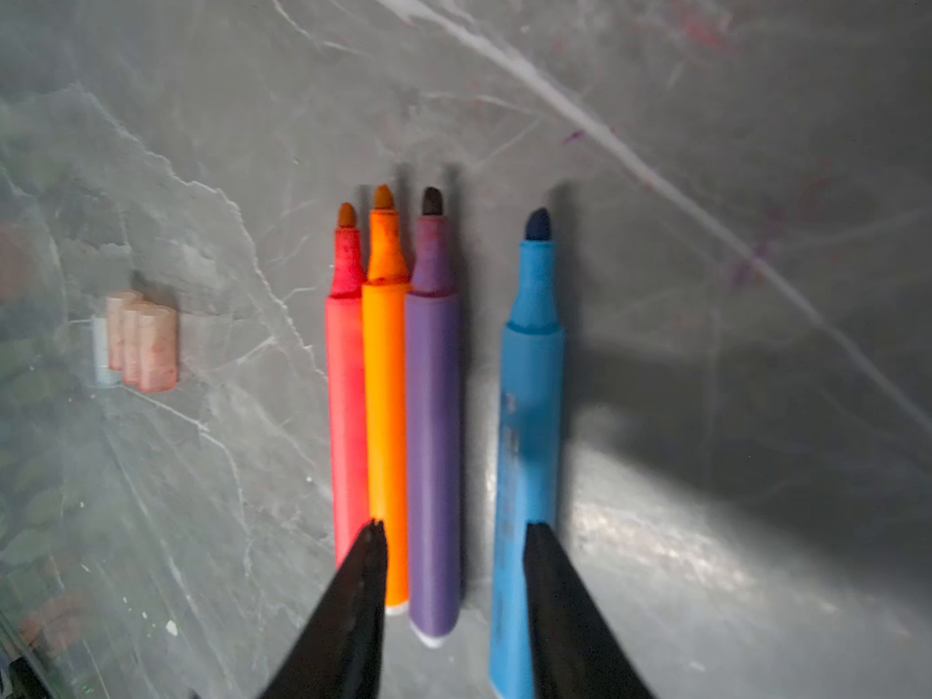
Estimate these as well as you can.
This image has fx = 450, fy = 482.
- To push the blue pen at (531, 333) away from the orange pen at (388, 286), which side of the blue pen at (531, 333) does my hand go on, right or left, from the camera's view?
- left
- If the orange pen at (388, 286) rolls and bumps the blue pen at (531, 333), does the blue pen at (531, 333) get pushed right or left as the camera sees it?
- right
